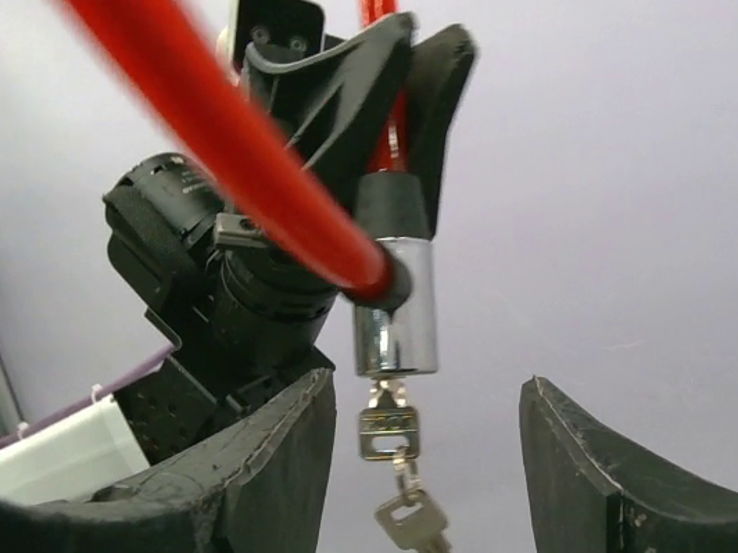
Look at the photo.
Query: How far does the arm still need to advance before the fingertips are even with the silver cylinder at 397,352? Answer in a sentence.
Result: The along-axis distance from the fingertips to the silver cylinder at 397,352 works out to 18 mm.
